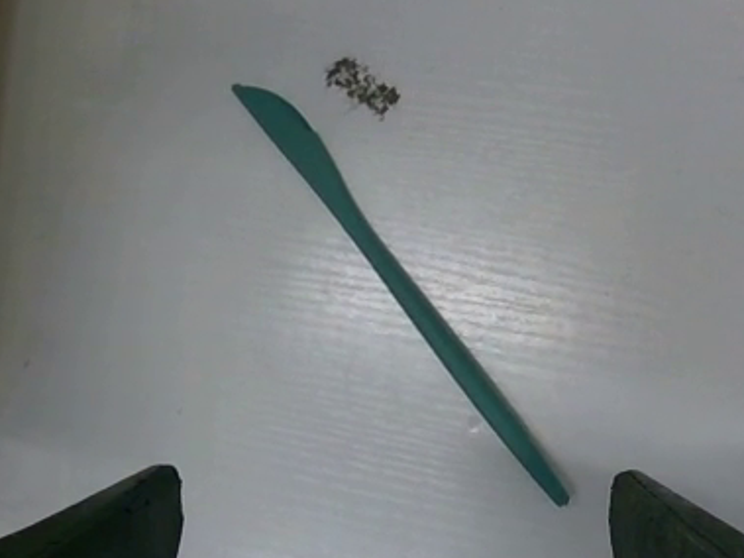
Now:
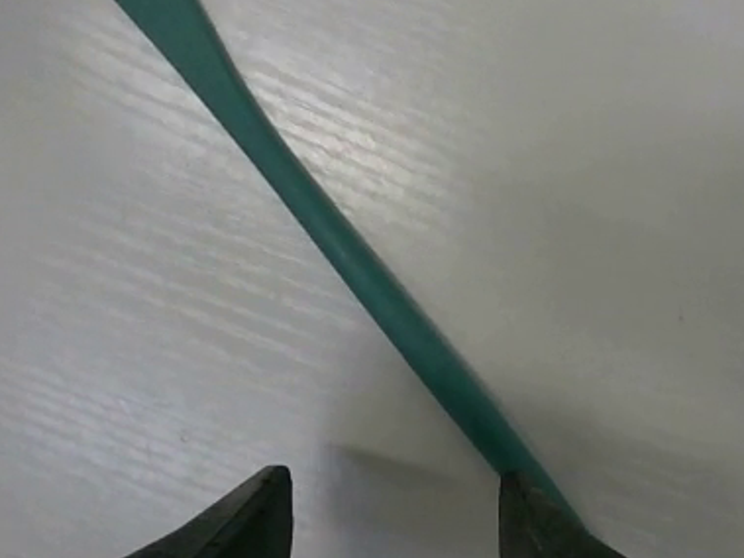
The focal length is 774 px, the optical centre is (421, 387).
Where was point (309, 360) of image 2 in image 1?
[392, 368]
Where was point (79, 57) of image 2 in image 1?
[251, 228]
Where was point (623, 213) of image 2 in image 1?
[556, 239]
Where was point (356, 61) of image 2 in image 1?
[391, 193]
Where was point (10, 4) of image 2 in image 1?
[216, 210]
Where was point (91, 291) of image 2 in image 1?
[268, 354]
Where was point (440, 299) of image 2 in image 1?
[460, 314]
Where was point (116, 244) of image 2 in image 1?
[279, 323]
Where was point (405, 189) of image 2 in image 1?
[429, 256]
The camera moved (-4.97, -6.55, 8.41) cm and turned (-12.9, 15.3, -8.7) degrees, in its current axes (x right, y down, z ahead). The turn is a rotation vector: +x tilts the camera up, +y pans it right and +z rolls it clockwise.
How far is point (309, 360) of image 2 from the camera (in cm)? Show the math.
In image 1: (392, 368)
Lens distortion: small
Corrected for the turn = (392, 368) rotated by (12.9, -15.3, 8.7) degrees = (191, 163)
Disparity in y = 163 - 360 = -197 px
Pixels from centre = 163 - 387 = -224 px
Depth = (focal length * move down - pixels from centre * move ahead) / disparity = (774 * (-6.55) - (-224) * 8.41) / (-197) = (-5069.7 - (-1883.84)) / (-197) = -3185.86 / (-197) = 16.2 cm
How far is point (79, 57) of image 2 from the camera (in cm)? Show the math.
In image 1: (251, 228)
Lens distortion: small
Corrected for the turn = (251, 228) rotated by (12.9, -15.3, 8.7) degrees = (36, -41)
Disparity in y = -41 - 57 = -98 px
Pixels from centre = -41 - 387 = -428 px
Depth = (focal length * move down - pixels from centre * move ahead) / disparity = (774 * (-6.55) - (-428) * 8.41) / (-98) = (-5069.7 - (-3599.48)) / (-98) = -1470.22 / (-98) = 15.0 cm
